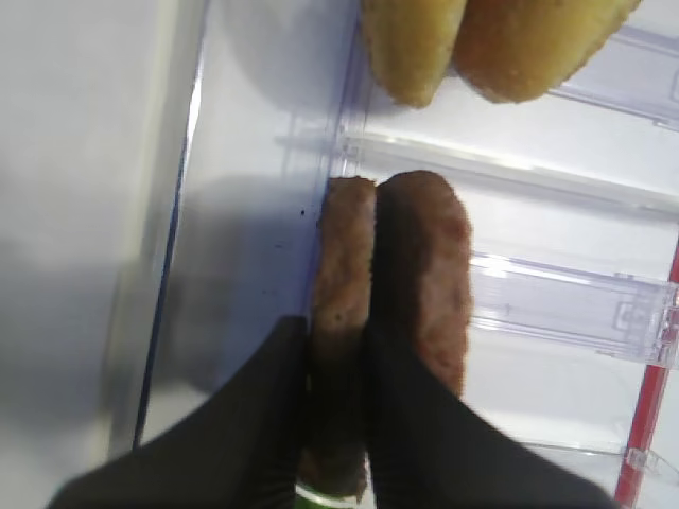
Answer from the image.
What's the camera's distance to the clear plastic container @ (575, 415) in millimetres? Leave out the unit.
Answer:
244
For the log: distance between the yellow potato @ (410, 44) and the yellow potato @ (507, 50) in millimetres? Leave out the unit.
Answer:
31
